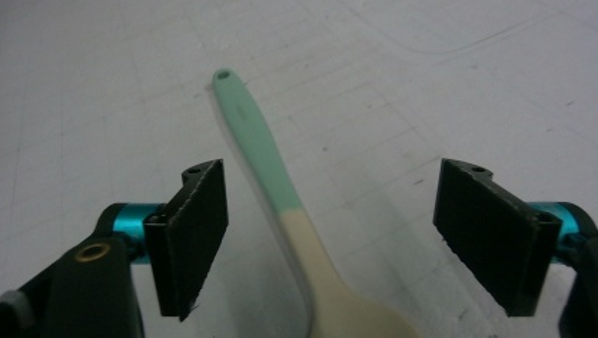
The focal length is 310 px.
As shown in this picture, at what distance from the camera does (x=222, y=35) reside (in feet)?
0.706

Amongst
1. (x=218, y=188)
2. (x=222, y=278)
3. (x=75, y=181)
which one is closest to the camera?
(x=218, y=188)

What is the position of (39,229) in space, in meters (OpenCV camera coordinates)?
(-0.118, 0.028, 0.140)

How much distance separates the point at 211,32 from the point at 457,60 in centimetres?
16.2

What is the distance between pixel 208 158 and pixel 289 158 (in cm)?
4.1

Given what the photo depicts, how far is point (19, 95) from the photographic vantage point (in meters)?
0.202

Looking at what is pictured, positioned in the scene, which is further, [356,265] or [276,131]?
[276,131]

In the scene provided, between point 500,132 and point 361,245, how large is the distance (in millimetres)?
86

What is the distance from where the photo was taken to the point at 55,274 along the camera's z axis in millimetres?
56

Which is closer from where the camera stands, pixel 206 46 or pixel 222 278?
pixel 222 278

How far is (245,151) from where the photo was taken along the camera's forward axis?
5.95 inches

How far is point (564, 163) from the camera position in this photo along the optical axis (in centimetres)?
12.9

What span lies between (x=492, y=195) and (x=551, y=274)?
45 mm

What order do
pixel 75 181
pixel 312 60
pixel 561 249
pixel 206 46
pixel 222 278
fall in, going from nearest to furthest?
pixel 561 249, pixel 222 278, pixel 75 181, pixel 312 60, pixel 206 46

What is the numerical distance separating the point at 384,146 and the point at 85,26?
0.256 m

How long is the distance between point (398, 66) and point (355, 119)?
47 millimetres

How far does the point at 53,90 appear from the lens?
0.201 meters

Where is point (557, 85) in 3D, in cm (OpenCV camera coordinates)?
(12.9, -4.2, 15.4)

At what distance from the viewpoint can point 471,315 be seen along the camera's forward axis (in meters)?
0.101

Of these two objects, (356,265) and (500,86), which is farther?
(500,86)

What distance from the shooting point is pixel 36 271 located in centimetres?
12.5

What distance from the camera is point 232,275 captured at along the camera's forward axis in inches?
4.65

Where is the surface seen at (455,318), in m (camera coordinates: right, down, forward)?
(0.051, 0.049, 0.101)
